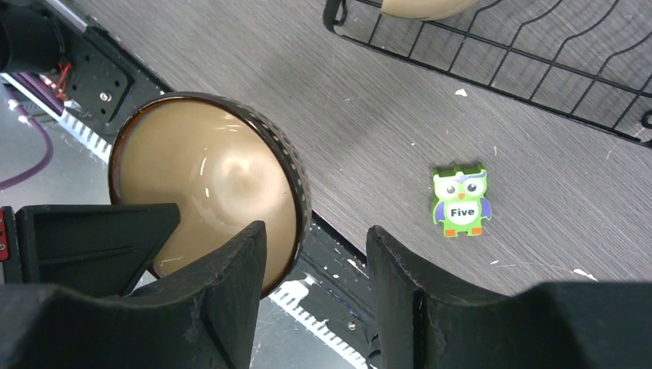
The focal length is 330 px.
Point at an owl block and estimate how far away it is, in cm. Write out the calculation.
Position in the image: (460, 204)
Endpoints: (458, 166), (463, 231)
Size in pixels = √((463 - 458)² + (231 - 166)²) = 65 px
Actual size ≈ 6.6 cm
Depth = focal length × actual size / size in pixels = 330 × 6.6 / 65 = 33.5 cm
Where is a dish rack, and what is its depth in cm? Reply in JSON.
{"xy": [557, 53], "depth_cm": 27.5}
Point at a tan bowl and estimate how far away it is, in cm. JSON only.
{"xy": [204, 157], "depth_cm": 19.6}
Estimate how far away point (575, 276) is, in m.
0.343
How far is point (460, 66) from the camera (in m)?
0.295
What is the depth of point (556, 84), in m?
0.286
